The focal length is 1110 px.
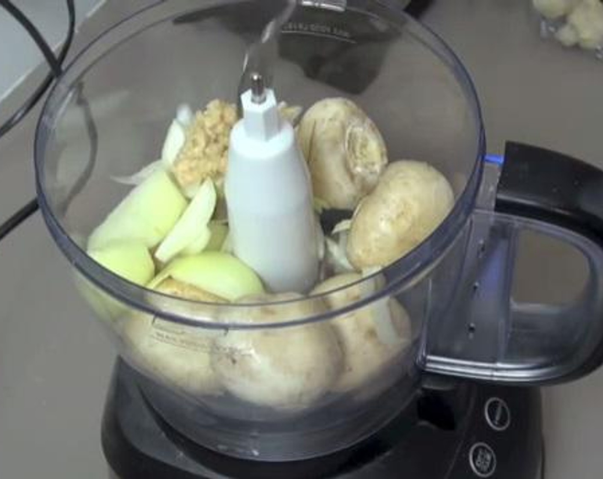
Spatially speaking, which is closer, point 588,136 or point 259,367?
point 259,367

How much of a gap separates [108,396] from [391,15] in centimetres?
25

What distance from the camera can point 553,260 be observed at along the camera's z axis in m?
0.69

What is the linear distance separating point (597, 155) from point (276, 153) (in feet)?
1.10

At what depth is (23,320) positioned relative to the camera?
0.69m

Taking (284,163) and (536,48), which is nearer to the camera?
(284,163)

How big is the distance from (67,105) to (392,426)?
229 millimetres

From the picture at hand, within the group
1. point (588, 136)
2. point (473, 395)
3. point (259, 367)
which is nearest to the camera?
point (259, 367)

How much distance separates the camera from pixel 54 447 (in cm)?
64

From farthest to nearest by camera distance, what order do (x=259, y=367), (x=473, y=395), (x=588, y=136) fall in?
(x=588, y=136)
(x=473, y=395)
(x=259, y=367)

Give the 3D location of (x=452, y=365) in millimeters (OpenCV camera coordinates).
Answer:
(72, 61, 532)

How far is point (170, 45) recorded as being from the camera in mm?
604

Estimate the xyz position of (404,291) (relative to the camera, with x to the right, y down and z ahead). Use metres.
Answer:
(0.04, 0.02, 0.48)

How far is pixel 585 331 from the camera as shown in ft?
1.69

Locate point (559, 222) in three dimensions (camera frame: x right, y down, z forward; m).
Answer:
(0.11, -0.01, 0.46)

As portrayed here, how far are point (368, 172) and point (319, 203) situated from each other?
29 millimetres

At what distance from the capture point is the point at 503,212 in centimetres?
47

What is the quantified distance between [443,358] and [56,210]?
7.8 inches

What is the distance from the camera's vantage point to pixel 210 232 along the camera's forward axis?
0.53 metres

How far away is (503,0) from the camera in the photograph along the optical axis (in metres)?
0.83

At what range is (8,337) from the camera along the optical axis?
68 cm

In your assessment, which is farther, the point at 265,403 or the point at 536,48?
the point at 536,48

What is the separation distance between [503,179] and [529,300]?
21cm
